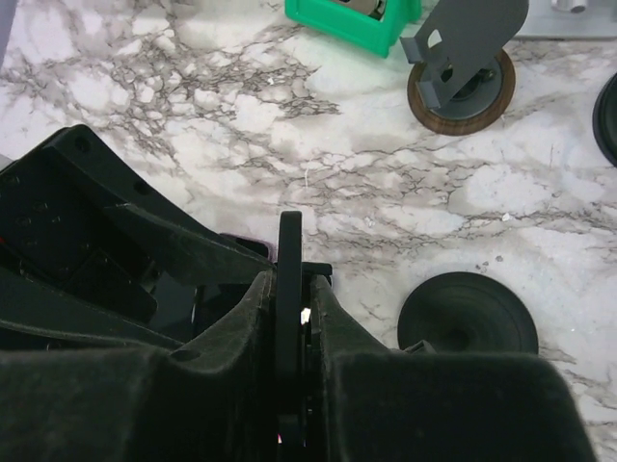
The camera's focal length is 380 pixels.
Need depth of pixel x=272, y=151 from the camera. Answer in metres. 0.41 m.
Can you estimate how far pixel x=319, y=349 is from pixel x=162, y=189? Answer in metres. 0.43 m.
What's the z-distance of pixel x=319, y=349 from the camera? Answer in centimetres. 8 cm.
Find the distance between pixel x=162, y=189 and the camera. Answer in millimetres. 454 mm.
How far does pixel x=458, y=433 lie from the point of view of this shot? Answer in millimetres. 29 mm.
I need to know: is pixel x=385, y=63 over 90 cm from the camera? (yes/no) No.
